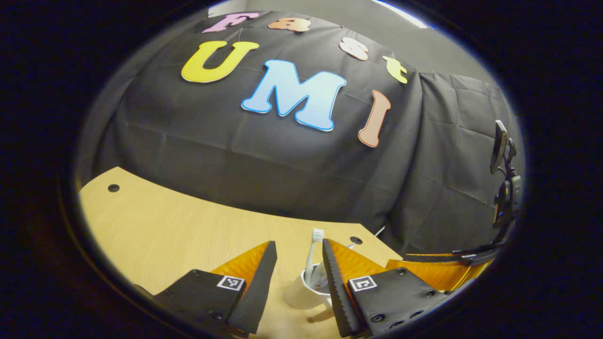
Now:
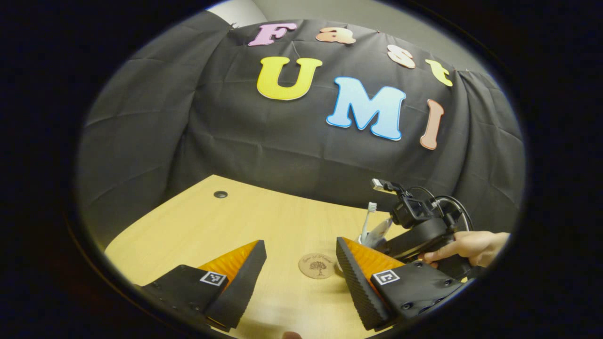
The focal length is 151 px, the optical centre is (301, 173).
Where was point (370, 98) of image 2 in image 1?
[301, 81]
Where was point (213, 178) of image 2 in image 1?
[114, 170]
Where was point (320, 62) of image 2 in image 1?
[257, 45]
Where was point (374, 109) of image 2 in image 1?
[302, 94]
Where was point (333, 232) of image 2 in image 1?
[222, 251]
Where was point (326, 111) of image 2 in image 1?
[244, 94]
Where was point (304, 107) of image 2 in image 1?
[222, 90]
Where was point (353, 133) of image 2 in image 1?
[272, 120]
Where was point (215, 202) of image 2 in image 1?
[107, 197]
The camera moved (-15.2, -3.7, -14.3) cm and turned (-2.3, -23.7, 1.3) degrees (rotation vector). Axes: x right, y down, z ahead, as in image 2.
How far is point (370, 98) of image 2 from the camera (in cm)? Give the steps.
Same point in image 1: (301, 81)
Lens distortion: too large to triangulate
Depth by eye ≈ 64.1 cm
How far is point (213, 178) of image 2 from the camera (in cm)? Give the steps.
Same point in image 1: (114, 170)
Lens distortion: too large to triangulate
Depth by eye ≈ 64.7 cm
